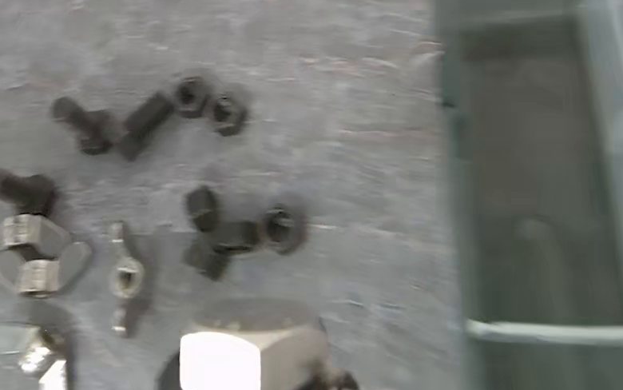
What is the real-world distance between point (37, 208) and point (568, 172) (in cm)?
28.2

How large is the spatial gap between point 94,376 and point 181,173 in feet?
0.356

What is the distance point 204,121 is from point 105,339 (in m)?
0.123

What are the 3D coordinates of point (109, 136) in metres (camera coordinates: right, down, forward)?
(-0.114, -0.031, 0.293)

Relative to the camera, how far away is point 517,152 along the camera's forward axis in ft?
0.857

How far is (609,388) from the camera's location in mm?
232

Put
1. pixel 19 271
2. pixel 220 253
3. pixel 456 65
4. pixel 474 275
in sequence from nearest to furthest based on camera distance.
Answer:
pixel 456 65
pixel 474 275
pixel 220 253
pixel 19 271

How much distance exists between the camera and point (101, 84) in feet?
1.103

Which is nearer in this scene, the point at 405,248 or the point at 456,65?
the point at 456,65

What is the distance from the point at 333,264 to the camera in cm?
27.1

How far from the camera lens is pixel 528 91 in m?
0.266

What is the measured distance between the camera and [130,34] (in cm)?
34.2

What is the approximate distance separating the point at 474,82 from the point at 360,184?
0.237ft

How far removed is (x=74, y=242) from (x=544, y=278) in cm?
23.9

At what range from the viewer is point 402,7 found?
11.71 inches

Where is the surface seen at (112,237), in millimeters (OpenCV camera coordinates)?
(-114, 22, 305)

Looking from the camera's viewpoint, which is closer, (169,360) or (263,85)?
(169,360)

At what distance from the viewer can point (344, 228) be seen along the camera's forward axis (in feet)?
0.899

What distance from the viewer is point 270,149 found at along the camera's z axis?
295mm

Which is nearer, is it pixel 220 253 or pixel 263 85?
pixel 220 253

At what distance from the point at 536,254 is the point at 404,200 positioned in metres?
0.058

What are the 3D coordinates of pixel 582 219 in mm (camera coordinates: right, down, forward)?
(113, 7, 248)

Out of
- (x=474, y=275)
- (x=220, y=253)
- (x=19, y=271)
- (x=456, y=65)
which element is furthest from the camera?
(x=19, y=271)
